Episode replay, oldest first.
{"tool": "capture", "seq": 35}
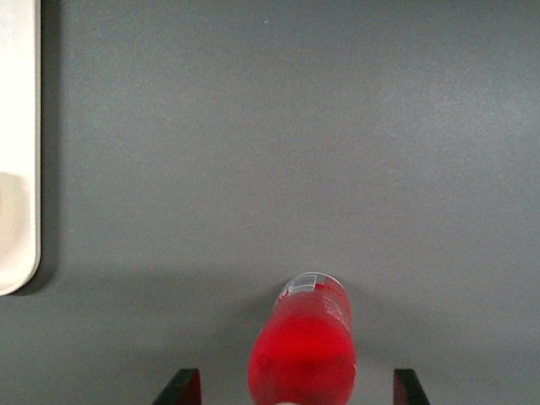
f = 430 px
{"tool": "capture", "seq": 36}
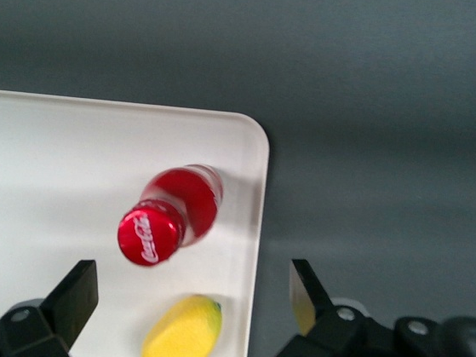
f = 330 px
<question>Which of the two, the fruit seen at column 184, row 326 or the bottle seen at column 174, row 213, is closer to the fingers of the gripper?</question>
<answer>The bottle</answer>
